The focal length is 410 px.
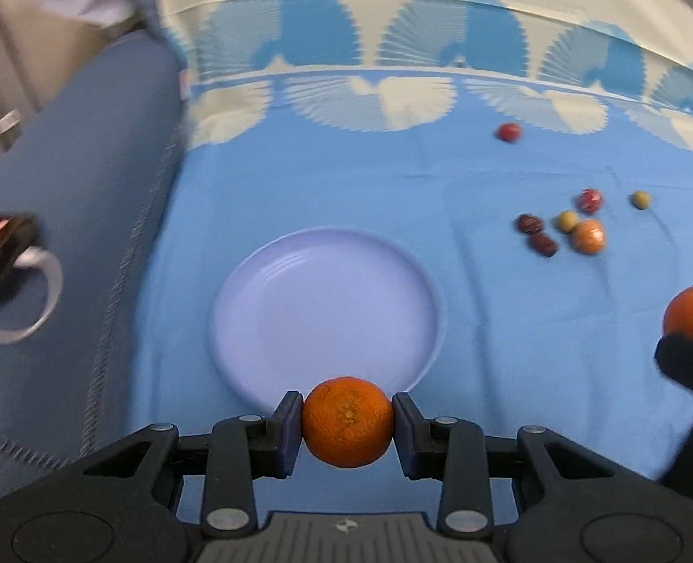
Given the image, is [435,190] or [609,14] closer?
[435,190]

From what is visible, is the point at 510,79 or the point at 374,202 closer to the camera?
the point at 374,202

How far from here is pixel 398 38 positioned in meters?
0.573

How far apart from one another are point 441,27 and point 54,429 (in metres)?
0.722

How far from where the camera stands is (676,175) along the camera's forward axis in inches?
19.17

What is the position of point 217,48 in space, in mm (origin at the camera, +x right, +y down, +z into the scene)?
(-202, -368, 539)

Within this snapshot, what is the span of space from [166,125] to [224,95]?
5.34 inches

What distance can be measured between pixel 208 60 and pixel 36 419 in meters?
0.560

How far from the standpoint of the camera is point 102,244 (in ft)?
1.071

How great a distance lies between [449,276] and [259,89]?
0.441m

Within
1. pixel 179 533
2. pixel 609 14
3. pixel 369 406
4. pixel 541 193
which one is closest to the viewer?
pixel 179 533

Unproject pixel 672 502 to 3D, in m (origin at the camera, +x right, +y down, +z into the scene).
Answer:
(0.061, 0.040, 0.048)

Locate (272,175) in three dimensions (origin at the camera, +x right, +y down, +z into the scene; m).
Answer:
(-0.095, -0.137, 0.502)

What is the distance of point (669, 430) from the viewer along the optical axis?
0.885 ft

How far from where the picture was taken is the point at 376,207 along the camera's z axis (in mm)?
456

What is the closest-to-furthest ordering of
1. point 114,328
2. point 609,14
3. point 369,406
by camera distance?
point 369,406 < point 114,328 < point 609,14

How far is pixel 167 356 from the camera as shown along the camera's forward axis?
1.113 ft

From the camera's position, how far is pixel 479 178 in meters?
0.478

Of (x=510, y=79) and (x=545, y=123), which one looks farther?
(x=510, y=79)

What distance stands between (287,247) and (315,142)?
21.4 cm

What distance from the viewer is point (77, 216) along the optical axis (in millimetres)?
297

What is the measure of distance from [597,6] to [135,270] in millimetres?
848

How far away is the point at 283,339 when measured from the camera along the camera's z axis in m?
0.349
